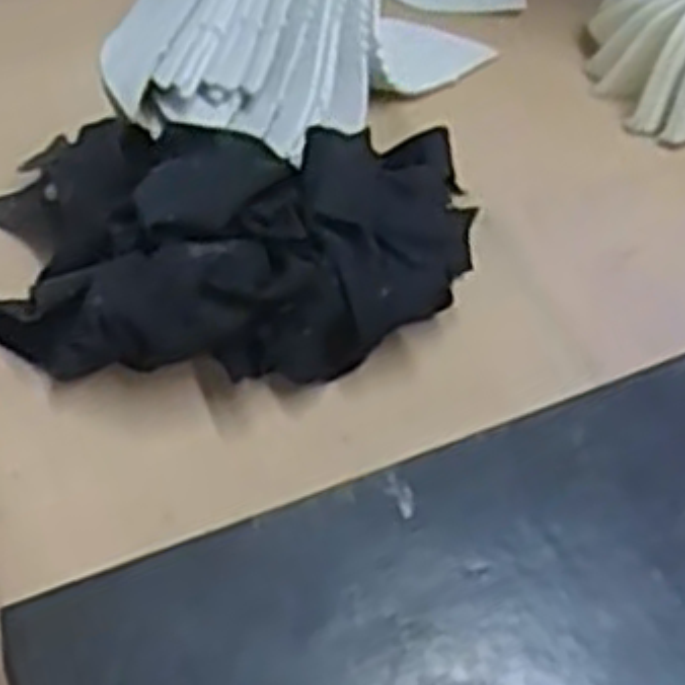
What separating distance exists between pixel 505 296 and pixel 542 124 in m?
0.078

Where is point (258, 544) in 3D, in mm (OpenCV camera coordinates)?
(-21, 50, 323)

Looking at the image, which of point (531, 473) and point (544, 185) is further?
point (544, 185)

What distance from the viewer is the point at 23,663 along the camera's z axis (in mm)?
300

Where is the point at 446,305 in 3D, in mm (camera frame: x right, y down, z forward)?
(31, -11, 383)

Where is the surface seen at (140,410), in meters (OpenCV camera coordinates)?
(-0.058, 0.020, 0.370)

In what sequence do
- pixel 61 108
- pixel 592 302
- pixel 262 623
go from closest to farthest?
pixel 262 623 < pixel 592 302 < pixel 61 108

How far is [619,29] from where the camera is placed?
17.38 inches

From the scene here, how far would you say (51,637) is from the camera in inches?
11.98

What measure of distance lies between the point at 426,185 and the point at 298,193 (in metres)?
0.041

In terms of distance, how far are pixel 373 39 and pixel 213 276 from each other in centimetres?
12.3

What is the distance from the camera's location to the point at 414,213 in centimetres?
37.9

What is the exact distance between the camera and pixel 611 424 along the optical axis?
1.128 feet

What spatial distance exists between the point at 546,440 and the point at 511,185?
0.112 meters

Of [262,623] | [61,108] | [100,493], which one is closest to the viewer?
[262,623]

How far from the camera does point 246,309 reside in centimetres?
35.4

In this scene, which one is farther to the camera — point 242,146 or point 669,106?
point 669,106

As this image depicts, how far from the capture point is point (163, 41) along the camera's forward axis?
0.433 m

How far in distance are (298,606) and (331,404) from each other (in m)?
0.076

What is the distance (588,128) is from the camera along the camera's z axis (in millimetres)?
444

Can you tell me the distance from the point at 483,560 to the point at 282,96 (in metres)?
0.175

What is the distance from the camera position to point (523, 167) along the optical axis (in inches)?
16.91
